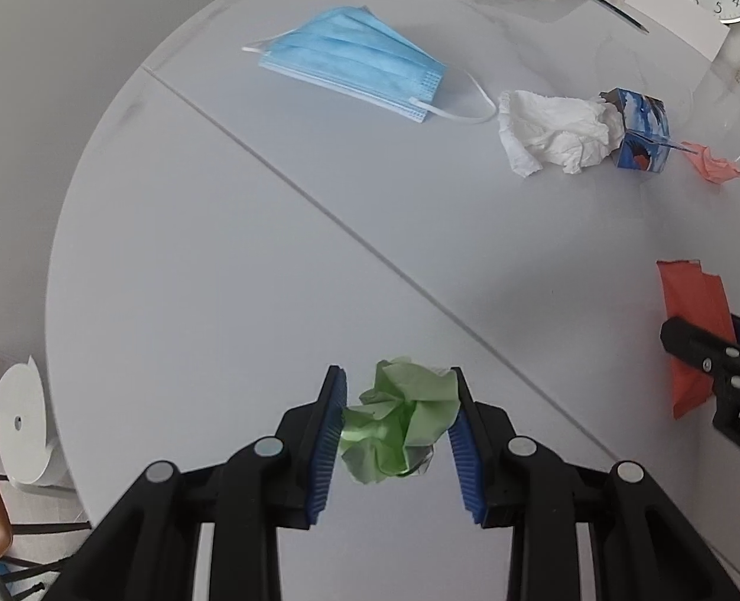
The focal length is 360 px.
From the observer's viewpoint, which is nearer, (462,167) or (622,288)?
(622,288)

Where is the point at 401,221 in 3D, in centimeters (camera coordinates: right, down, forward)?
(1.6, -4.3, 19.1)

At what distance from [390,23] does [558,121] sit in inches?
7.97

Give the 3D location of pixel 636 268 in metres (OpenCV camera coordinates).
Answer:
(0.157, -0.019, 0.172)

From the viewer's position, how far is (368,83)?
222 mm

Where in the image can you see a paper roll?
(24, 428)

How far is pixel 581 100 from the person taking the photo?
17.9 centimetres

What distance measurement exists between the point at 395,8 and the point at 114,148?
0.311 metres

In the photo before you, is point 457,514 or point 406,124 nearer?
point 457,514

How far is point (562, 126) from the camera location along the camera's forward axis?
0.192m

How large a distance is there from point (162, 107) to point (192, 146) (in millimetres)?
87

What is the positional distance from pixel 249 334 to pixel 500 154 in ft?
0.594

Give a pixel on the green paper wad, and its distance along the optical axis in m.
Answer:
(399,423), 0.101 m

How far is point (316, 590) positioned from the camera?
0.413 ft

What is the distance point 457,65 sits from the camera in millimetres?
245

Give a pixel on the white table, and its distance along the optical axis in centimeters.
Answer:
(221,263), 18.9 centimeters

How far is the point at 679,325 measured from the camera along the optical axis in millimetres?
124

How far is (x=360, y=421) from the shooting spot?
105 mm

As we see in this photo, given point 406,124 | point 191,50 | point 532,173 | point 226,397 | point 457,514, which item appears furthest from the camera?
point 191,50

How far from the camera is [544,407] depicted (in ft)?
0.494
